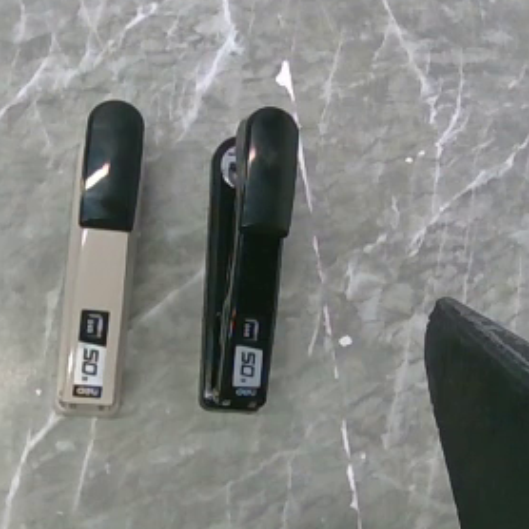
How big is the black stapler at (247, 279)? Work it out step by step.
Physical size ~ 14.6 cm
Edge pixels: (240, 410), (257, 110)
Apparent size = sqrt((257 - 240)**2 + (410 - 110)**2) = 300 px
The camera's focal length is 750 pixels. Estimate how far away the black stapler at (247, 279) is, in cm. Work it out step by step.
Depth = focal length * physical size / apparent size = 750 * 14.6 / 300 = 36.5 cm
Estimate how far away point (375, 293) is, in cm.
42.4
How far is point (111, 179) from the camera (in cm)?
34.9
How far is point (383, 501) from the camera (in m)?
0.39
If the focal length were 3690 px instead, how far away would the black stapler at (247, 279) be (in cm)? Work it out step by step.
Depth = focal length * physical size / apparent size = 3690 * 14.6 / 300 = 179.6 cm
